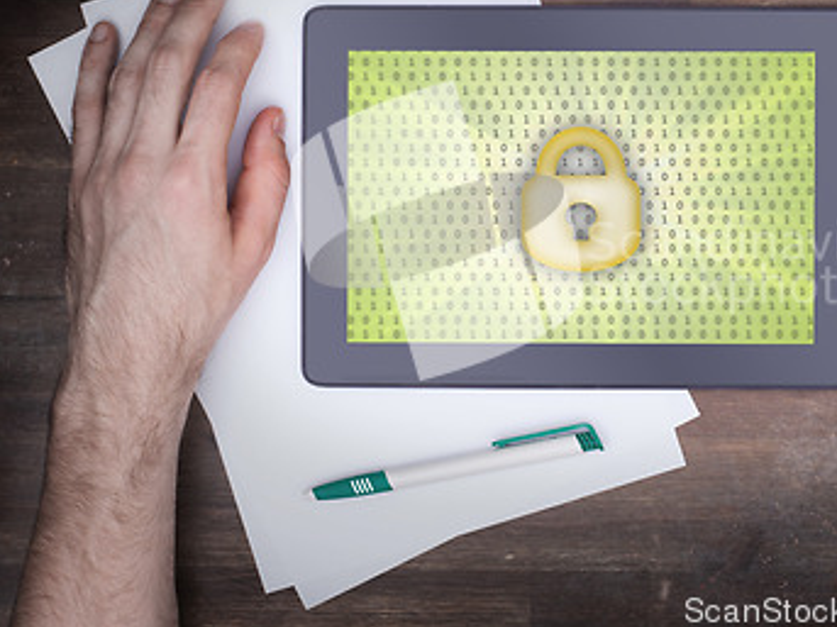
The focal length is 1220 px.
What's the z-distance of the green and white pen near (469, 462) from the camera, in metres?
Estimated at 0.575 m.
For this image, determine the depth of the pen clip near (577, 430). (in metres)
0.578 m or so.
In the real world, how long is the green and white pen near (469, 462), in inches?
Roughly 5.4 in.
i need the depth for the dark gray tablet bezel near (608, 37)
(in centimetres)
I'd estimate 57.0 cm.
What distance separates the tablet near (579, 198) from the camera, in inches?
Estimated at 22.0 in.
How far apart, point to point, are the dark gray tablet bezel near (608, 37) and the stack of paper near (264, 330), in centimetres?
Straight line: 21.4 cm.
